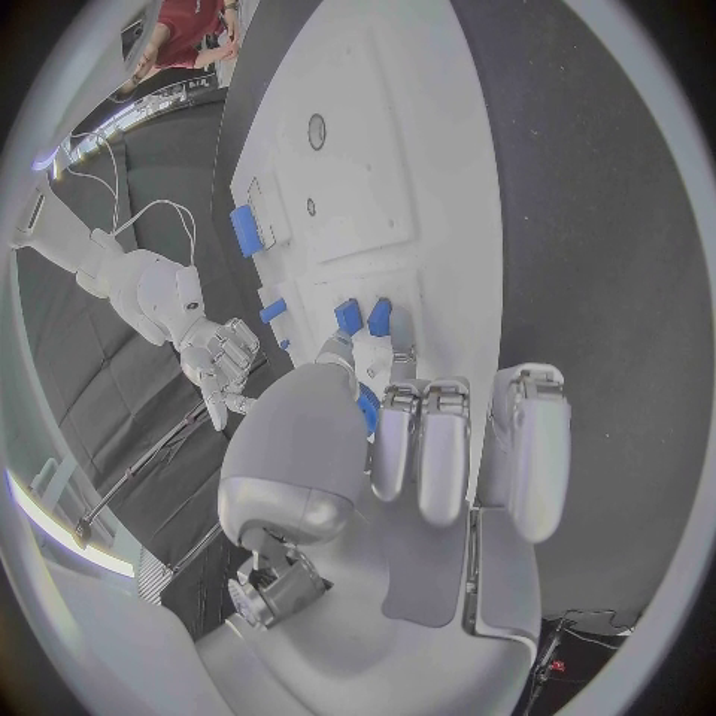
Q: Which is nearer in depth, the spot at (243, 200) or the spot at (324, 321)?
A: the spot at (324, 321)
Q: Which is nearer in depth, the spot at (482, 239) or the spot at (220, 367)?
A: the spot at (482, 239)
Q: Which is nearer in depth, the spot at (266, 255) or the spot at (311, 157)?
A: the spot at (311, 157)
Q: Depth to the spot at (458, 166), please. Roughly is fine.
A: 77 mm
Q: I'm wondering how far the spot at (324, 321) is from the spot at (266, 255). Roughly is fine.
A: 155 mm
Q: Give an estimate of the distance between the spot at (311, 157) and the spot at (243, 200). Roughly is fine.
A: 221 mm
